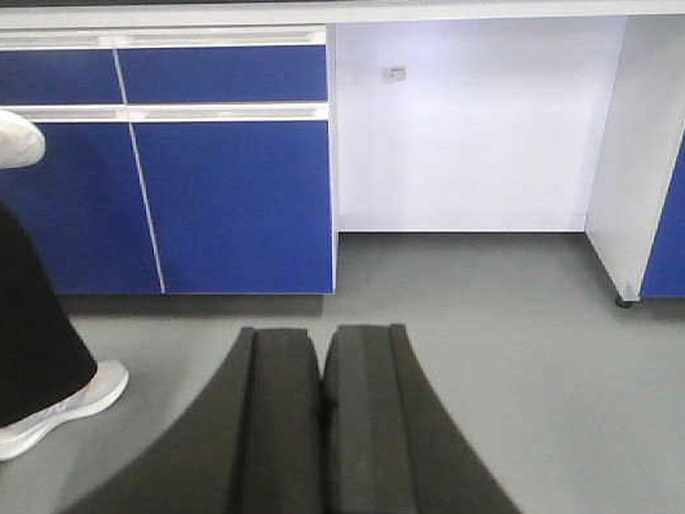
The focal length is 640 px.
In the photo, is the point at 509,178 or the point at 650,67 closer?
the point at 650,67

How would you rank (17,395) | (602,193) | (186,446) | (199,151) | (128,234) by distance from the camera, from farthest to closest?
1. (602,193)
2. (128,234)
3. (199,151)
4. (17,395)
5. (186,446)

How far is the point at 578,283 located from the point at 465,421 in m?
0.541

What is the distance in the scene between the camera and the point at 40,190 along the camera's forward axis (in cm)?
130.4

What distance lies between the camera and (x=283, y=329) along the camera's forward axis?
11.3 cm

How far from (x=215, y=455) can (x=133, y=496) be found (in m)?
0.011

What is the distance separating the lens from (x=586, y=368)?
134.4 cm

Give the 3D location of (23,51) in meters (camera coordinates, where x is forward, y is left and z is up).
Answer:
(1.136, 0.587, 0.380)

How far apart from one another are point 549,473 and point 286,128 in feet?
2.535

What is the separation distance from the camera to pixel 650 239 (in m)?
1.336

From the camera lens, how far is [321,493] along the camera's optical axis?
0.255 ft

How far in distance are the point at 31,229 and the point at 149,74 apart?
466 mm

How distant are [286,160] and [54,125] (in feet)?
1.501

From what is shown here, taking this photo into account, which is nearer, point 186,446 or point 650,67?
point 186,446

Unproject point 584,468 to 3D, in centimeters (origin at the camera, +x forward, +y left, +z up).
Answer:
(114.7, -41.4, -36.0)

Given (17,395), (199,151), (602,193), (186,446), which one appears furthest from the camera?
(602,193)

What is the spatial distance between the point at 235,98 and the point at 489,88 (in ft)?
2.138

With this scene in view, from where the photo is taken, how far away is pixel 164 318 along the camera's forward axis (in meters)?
1.488

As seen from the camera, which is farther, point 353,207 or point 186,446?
point 353,207

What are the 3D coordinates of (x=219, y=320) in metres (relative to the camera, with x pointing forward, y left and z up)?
(1.480, 0.288, -0.149)

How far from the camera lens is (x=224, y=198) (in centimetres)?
130.2

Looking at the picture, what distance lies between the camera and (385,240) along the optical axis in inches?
68.84

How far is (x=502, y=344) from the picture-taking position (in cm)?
140.8
